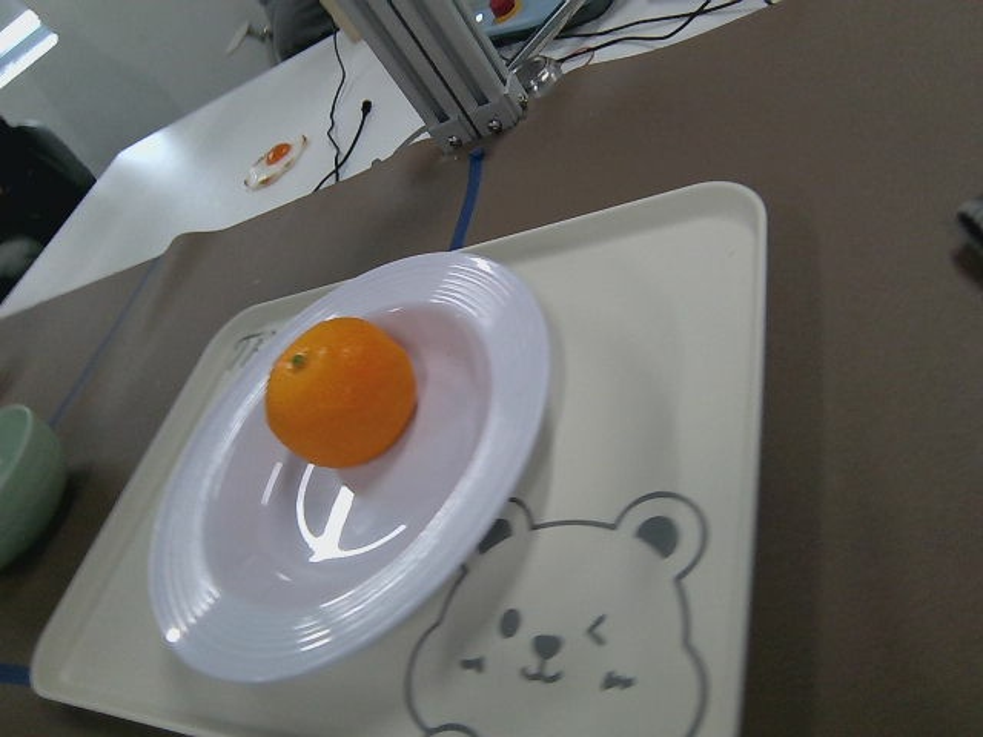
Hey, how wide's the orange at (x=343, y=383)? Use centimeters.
Around 7.3 cm, I'd say.
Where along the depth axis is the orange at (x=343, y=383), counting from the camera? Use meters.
Somewhere near 0.334 m.
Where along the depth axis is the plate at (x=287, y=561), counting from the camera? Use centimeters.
Estimated at 34.8 cm.
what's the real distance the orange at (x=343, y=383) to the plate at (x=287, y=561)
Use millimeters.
I get 94 mm.
